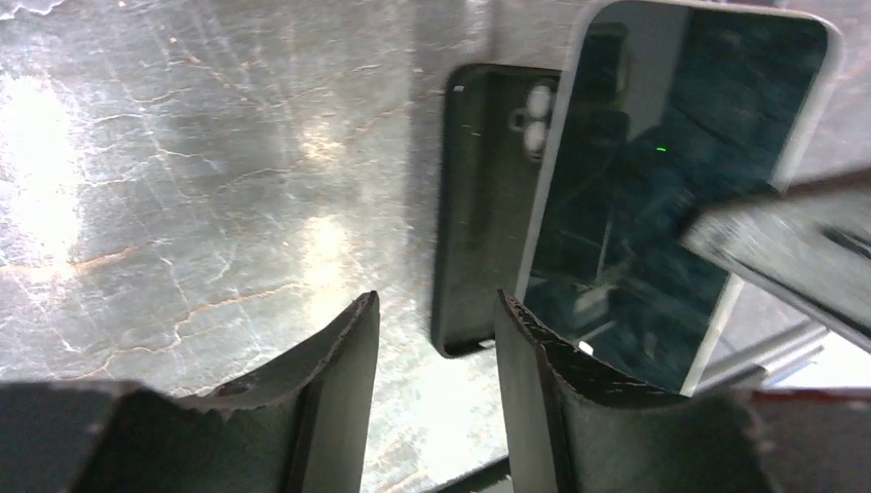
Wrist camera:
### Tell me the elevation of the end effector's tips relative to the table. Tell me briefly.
I'd estimate 2.7 in.

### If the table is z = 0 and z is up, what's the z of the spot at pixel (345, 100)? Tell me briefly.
Its height is 0.0 in.

